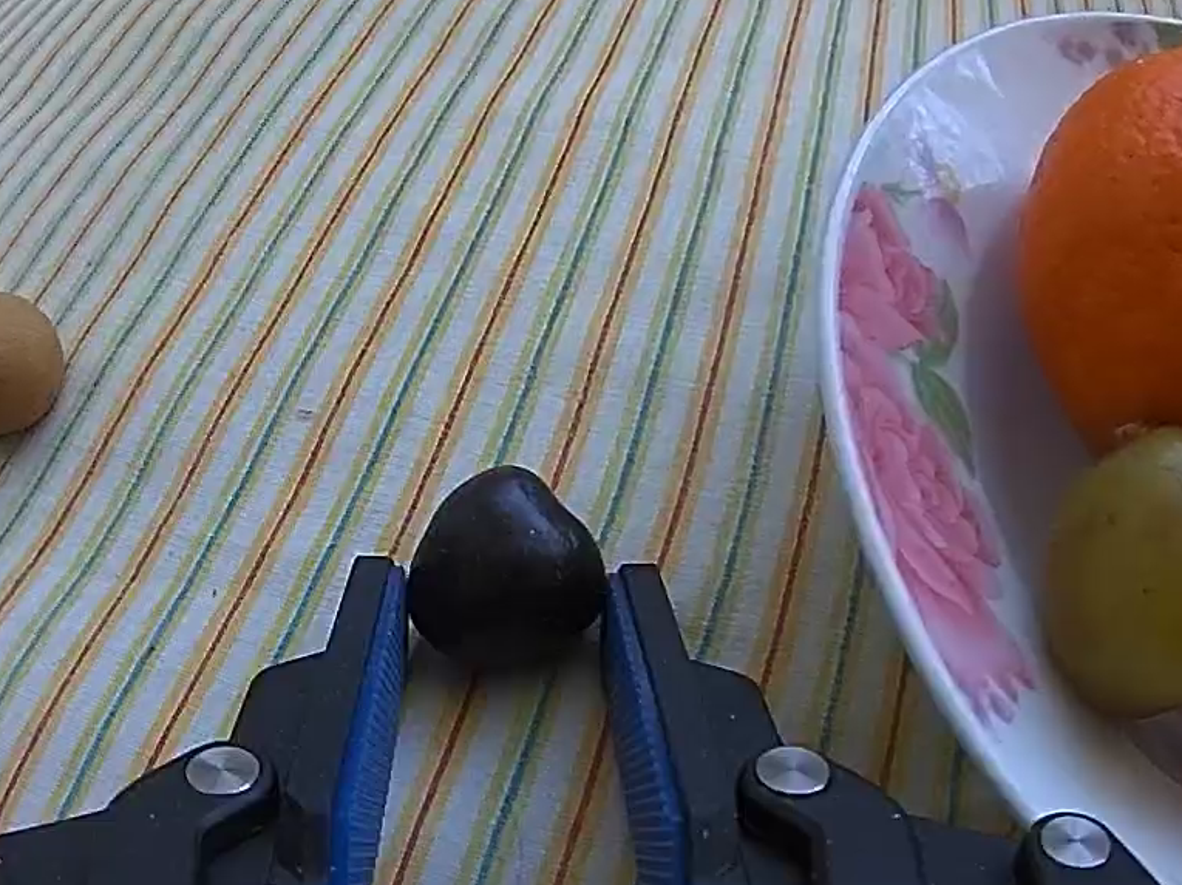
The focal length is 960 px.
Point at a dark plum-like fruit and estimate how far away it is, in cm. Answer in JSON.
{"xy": [507, 569], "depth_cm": 11.3}
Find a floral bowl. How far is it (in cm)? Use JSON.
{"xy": [913, 380], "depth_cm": 11.6}
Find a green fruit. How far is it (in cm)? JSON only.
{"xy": [1176, 569], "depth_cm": 7.6}
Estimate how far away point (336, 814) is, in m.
0.072
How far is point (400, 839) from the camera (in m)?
0.109
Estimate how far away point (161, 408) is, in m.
0.158
